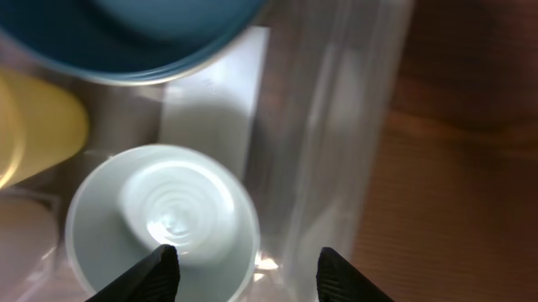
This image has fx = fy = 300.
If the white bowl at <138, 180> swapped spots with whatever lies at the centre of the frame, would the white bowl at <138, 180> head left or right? Right
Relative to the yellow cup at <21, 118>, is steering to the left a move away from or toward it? Toward
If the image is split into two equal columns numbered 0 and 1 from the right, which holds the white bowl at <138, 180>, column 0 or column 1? Column 1
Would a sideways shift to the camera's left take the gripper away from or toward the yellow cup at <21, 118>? Toward
